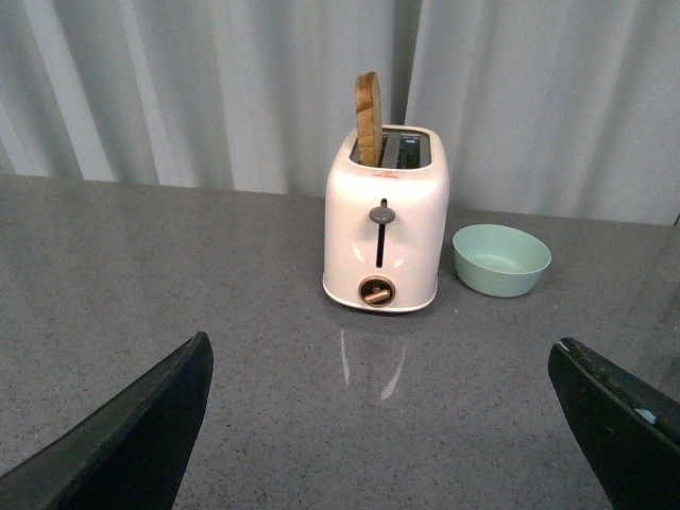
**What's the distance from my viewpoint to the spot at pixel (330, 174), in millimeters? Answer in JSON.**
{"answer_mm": 429}

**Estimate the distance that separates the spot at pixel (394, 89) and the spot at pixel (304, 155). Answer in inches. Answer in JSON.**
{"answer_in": 7.5}

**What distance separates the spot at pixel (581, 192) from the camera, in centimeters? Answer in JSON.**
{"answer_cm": 70.2}

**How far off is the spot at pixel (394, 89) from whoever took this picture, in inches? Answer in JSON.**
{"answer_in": 25.6}

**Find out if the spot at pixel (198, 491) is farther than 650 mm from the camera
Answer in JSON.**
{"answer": false}

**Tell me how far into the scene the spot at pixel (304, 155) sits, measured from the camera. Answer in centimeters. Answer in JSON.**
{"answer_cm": 74.4}

